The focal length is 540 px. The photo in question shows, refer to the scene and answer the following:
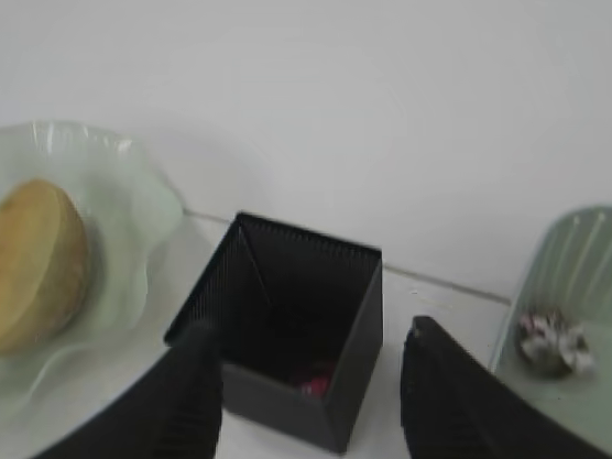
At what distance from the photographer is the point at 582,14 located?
0.481 metres

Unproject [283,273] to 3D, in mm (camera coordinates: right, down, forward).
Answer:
(-12, 23, 288)

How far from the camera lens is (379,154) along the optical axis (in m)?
0.412

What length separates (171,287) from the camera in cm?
36.3

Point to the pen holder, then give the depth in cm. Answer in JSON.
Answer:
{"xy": [349, 351], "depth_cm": 22.0}

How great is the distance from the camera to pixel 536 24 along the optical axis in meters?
0.482

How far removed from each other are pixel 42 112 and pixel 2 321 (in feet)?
0.856

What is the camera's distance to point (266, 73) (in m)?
0.489

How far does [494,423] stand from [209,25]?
0.534 metres

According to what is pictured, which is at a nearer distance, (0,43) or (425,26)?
(425,26)

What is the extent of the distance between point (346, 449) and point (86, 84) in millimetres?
405

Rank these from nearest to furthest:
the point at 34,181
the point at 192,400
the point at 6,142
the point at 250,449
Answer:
the point at 192,400 < the point at 250,449 < the point at 34,181 < the point at 6,142

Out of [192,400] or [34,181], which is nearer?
[192,400]

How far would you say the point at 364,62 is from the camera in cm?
48.1

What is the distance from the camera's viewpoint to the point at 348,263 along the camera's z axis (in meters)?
0.254

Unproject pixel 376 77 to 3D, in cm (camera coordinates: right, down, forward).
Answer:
(6.2, -13.2, 46.6)

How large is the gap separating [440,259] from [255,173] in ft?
0.516

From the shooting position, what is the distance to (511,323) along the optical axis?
0.744ft
